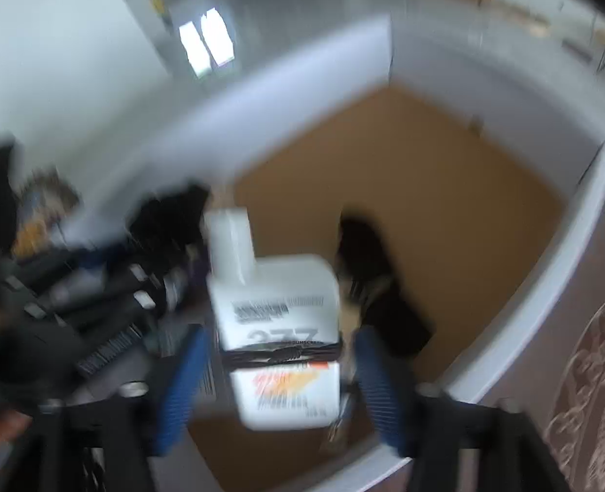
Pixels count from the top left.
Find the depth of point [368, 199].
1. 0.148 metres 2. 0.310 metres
2
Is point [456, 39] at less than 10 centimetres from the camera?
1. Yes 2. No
2
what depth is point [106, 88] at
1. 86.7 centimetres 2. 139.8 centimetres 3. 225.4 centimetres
2
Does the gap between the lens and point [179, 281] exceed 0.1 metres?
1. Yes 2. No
1
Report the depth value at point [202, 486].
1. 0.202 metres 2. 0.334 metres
1
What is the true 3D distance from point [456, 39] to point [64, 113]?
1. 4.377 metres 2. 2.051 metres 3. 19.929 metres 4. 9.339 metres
2
